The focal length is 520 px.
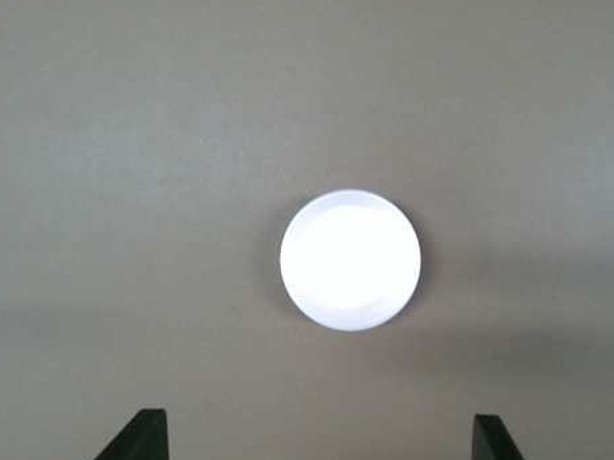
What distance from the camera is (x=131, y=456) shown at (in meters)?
0.131

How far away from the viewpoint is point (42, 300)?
0.513m

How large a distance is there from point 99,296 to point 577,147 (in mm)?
468

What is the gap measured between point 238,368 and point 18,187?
0.878ft

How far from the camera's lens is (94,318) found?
0.509 metres

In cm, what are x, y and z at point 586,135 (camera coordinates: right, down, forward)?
(25.7, -8.7, 45.7)

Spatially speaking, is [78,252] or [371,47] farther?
[78,252]

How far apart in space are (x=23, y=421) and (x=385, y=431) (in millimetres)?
352

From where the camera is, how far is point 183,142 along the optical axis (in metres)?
0.494

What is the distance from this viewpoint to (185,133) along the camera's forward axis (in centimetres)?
49.3

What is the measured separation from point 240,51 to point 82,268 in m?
0.251

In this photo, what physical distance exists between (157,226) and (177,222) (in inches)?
0.76

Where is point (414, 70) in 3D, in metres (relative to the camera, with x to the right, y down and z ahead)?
(0.098, -0.146, 0.470)

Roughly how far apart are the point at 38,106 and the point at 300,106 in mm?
243

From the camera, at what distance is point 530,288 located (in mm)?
467

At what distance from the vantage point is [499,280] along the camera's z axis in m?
0.470

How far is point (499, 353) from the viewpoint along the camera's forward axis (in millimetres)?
472

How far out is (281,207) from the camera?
0.489 m

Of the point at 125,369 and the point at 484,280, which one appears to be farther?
the point at 125,369

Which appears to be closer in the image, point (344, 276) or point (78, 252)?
point (344, 276)

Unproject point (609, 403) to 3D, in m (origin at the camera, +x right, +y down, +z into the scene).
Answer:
(0.288, 0.165, 0.462)
